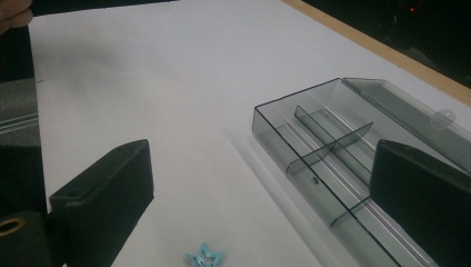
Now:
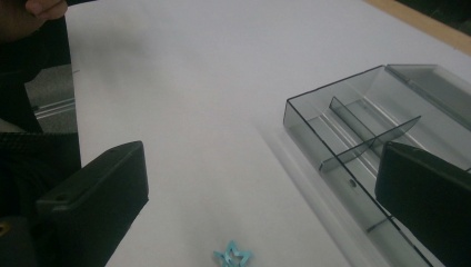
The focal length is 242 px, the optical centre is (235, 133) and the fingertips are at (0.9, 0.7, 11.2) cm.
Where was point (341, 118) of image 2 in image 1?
[305, 125]
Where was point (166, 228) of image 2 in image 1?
[136, 234]
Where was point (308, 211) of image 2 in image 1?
[277, 211]
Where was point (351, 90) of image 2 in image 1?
[313, 100]
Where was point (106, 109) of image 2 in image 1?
[72, 118]
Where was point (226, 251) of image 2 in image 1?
[199, 253]
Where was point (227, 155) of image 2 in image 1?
[198, 160]
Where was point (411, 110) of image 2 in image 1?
[365, 117]
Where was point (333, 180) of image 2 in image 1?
[300, 181]
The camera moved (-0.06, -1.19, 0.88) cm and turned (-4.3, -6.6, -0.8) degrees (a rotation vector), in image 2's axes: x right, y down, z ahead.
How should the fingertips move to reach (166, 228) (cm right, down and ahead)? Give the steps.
Match in image 1: (136, 234)
Lens distortion: small
Corrected for the turn = (136, 234) rotated by (4.3, 6.6, 0.8) degrees = (168, 209)
Shift in y = 209 − 228 = -19 px
Pixels from centre = 209 − 133 = 76 px
Depth = (focal length × move down − pixels from centre × move ahead) ÷ shift = (242 × (-1.19) − 76 × 0.88) ÷ (-19) = (-287.98 − 66.88) ÷ (-19) = -354.86 ÷ (-19) = 18.7 cm
Right of the camera = (x − centre x) × depth ÷ focal length = (166 − 235) × 18.7 ÷ 242 = -5.3 cm
Down from the camera = (y − centre y) × depth ÷ focal length = (228 − 133) × 18.7 ÷ 242 = 7.3 cm
From the fingertips = (right, down, depth) − fingertips = (-5.3, 7.3, 18.7) − (0.9, 0.7, 11.2) = (-6.2, 6.6, 7.5) cm
If I closed now, would that point be between the fingertips? no
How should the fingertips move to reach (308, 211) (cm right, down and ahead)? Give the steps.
Match in image 1: (277, 211)
Lens distortion: small
Corrected for the turn = (277, 211) rotated by (4.3, 6.6, 0.8) degrees = (304, 194)
Shift in y = 194 − 211 = -17 px
Pixels from centre = 194 − 133 = 61 px
Depth = (focal length × move down − pixels from centre × move ahead) ÷ shift = (242 × (-1.19) − 61 × 0.88) ÷ (-17) = (-287.98 − 53.68) ÷ (-17) = -341.66 ÷ (-17) = 20.1 cm
Right of the camera = (x − centre x) × depth ÷ focal length = (308 − 235) × 20.1 ÷ 242 = 6.1 cm
Down from the camera = (y − centre y) × depth ÷ focal length = (211 − 133) × 20.1 ÷ 242 = 6.5 cm
From the fingertips = (right, down, depth) − fingertips = (6.1, 6.5, 20.1) − (0.9, 0.7, 11.2) = (5.2, 5.8, 8.9) cm
If I closed now, would that point be between the fingertips? no
